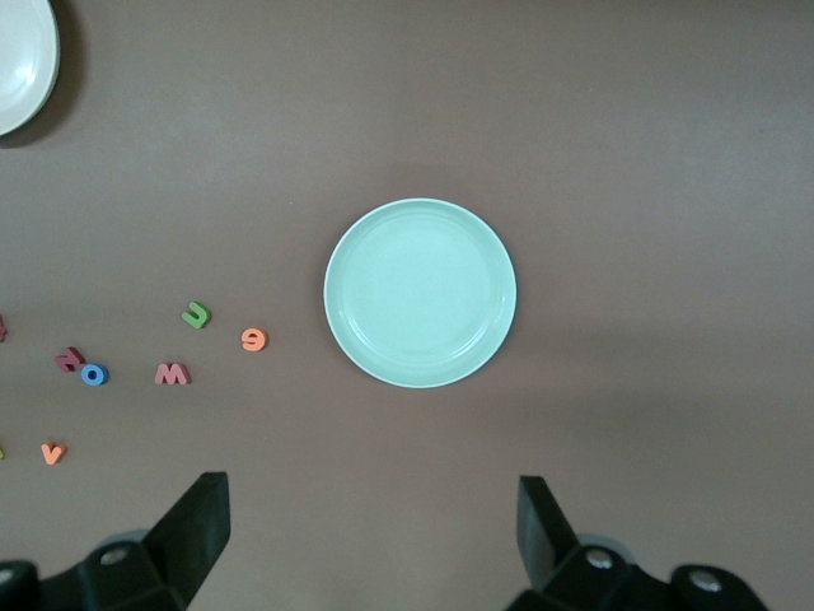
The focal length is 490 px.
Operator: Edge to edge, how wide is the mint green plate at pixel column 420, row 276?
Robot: About 19.8 cm
